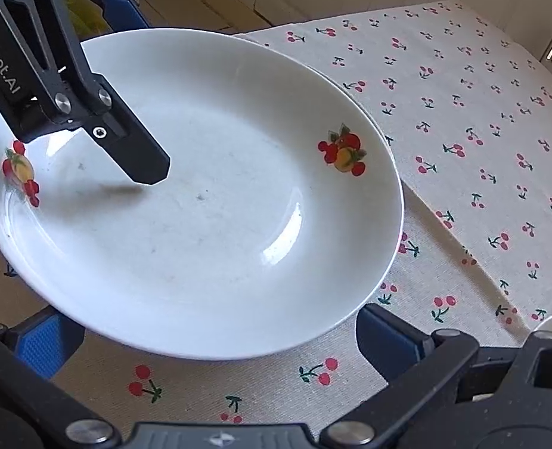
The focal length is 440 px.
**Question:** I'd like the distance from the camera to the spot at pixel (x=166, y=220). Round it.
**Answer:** Somewhere near 0.17 m.

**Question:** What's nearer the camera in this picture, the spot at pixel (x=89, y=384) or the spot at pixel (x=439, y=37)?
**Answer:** The spot at pixel (x=89, y=384) is in front.

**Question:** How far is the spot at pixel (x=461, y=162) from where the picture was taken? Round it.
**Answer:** Its depth is about 0.29 m.

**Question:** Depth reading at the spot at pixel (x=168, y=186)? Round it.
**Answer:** About 0.18 m from the camera.

